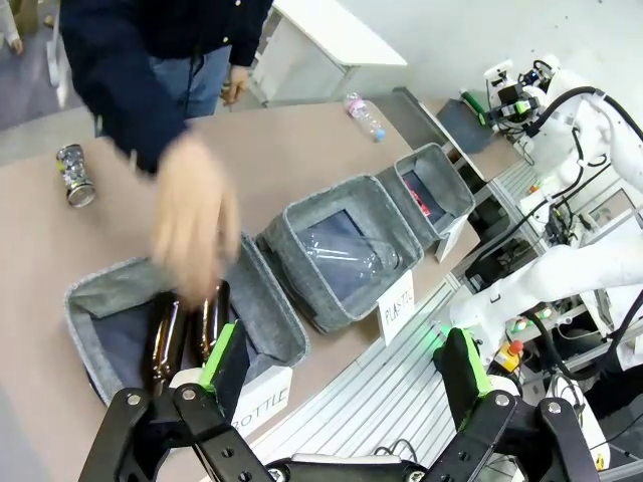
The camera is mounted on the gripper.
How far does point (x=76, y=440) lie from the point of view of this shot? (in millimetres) 354
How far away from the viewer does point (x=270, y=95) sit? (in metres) 2.461
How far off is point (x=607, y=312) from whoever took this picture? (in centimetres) 146.5
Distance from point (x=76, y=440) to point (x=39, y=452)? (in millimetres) 62
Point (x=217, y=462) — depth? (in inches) 2.9
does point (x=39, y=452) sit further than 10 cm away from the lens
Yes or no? yes
